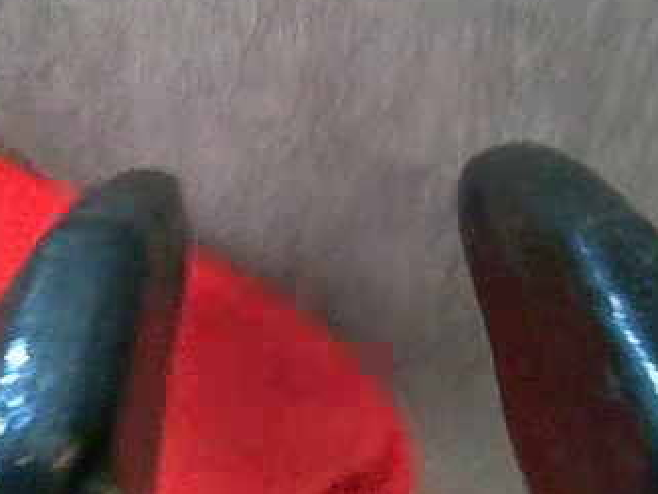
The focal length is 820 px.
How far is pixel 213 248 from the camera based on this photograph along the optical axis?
160 mm

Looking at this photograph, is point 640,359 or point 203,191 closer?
point 640,359

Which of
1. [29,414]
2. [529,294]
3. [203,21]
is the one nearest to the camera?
[29,414]

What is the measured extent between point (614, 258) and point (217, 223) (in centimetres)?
9.8

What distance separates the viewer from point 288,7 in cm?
14.3

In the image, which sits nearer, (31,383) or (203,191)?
(31,383)

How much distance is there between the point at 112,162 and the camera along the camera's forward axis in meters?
0.166

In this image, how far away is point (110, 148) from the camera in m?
0.165

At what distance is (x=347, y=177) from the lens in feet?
0.484

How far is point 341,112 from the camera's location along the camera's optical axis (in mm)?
144

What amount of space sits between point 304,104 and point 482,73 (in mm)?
31

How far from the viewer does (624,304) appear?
68 millimetres

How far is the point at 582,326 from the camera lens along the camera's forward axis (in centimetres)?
7.2

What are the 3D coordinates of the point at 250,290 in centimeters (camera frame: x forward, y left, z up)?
(15.8, 1.6, -0.8)

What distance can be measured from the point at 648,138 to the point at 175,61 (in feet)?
0.279

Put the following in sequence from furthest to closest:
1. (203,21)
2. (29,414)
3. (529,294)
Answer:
(203,21) > (529,294) > (29,414)

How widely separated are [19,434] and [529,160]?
6.3cm

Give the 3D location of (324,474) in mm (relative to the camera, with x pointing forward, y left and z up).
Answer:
(136, 1, -36)

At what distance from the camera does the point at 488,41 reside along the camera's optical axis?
13.5 centimetres

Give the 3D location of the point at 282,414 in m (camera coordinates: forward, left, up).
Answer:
(0.139, 0.008, -0.027)

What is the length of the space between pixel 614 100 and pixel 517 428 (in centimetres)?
6.4

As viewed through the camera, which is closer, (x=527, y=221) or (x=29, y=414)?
(x=29, y=414)

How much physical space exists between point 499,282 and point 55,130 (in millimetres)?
114
